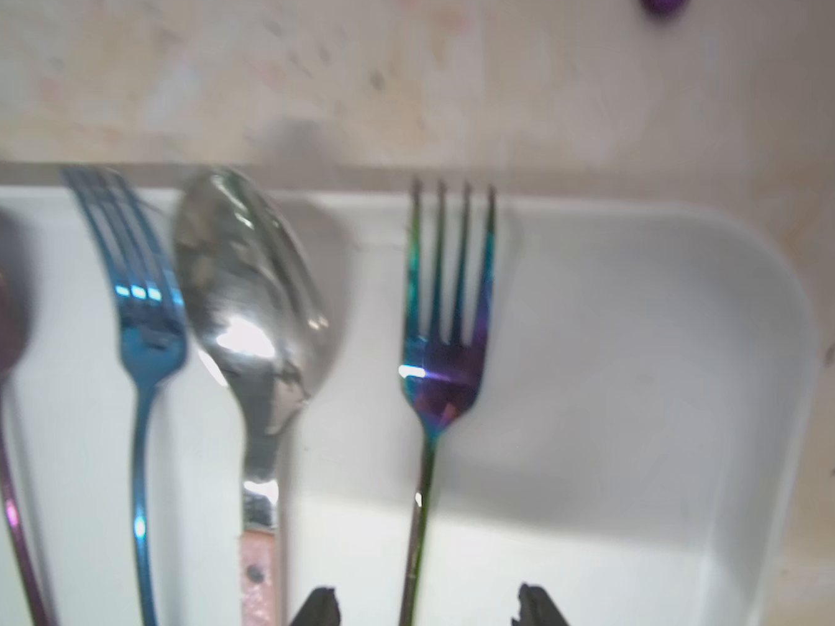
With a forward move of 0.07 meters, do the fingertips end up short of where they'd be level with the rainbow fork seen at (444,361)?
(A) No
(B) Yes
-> (A) No
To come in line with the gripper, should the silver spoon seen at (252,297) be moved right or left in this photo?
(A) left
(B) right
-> (B) right
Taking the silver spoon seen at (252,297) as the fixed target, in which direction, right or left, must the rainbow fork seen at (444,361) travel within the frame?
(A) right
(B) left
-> (B) left
